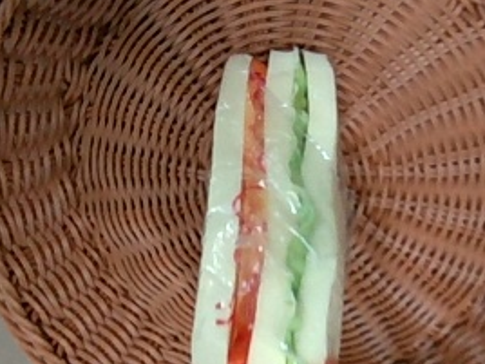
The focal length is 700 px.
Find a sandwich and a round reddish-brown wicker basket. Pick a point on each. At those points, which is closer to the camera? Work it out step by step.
Sandwich: at (272, 227), depth ≈ 25.2 cm
Round reddish-brown wicker basket: at (69, 24), depth ≈ 31.9 cm
Compare the depths: 25.2 < 31.9
Answer: sandwich
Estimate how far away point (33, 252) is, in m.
0.337
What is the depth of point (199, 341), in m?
0.233
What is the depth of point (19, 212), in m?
0.332
